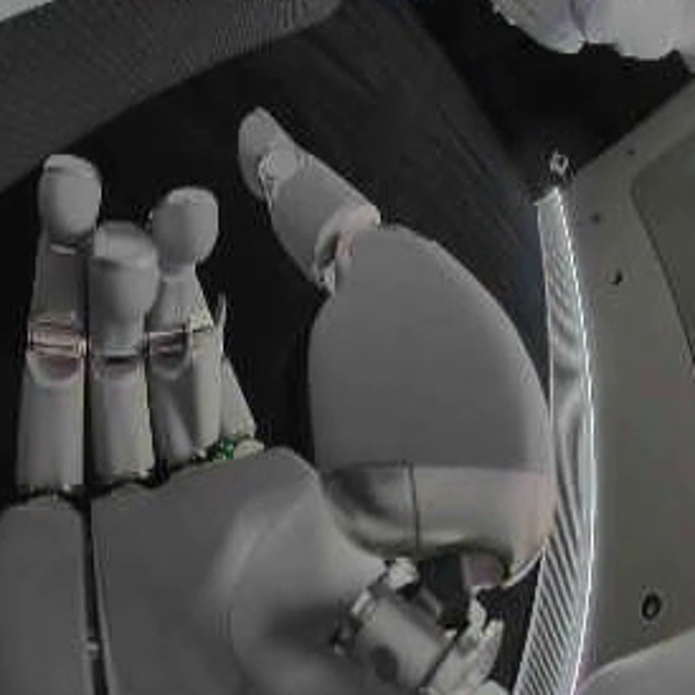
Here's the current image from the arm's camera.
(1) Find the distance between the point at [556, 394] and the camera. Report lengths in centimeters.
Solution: It's 166 cm away.
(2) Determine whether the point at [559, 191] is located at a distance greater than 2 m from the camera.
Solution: Yep
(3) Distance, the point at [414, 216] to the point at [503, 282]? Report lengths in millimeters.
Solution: approx 670 mm
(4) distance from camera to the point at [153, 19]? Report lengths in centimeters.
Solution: Estimated at 19 cm.
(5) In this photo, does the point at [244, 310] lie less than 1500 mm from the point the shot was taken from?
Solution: Yep
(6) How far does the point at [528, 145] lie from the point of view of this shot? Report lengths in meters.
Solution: Roughly 2.32 m from the viewpoint.
